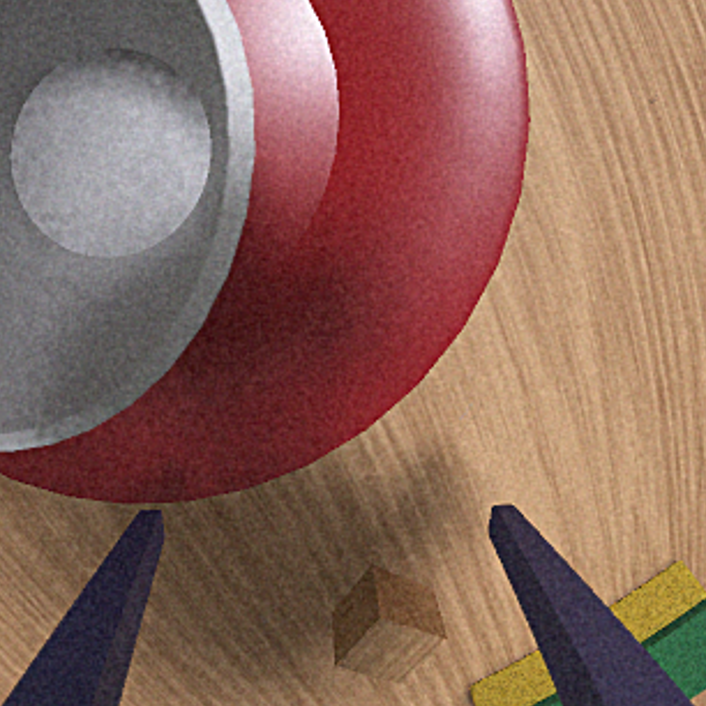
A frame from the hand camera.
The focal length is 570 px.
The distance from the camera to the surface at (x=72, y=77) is 12.0 cm.
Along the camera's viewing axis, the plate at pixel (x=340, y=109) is 13.5 cm out.
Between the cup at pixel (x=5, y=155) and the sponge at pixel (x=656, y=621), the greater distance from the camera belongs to the sponge.
